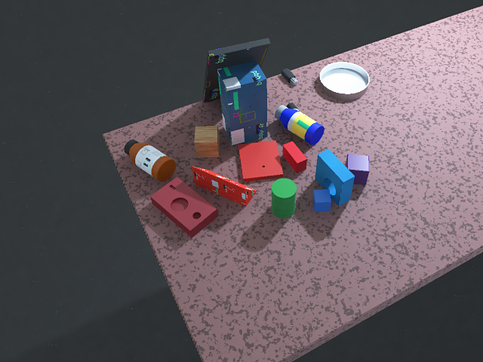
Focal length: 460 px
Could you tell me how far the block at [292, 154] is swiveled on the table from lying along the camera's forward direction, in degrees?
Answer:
23
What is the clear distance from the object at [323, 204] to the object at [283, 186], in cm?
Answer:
3.2
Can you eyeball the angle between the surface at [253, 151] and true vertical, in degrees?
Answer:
90
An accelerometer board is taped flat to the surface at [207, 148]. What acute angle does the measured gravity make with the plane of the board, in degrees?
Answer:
0
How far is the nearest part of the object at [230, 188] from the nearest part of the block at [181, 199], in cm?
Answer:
2.0
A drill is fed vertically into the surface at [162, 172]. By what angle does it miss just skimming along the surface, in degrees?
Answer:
1
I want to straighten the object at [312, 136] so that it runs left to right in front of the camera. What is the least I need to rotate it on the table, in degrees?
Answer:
45
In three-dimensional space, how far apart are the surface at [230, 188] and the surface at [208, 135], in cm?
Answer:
12.8
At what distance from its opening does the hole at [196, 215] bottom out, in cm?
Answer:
0.8
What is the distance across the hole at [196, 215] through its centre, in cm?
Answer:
1.4
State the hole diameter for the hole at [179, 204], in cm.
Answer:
3.0
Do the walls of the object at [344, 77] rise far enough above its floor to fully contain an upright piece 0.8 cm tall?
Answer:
Yes
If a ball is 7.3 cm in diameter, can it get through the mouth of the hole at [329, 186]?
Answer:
No
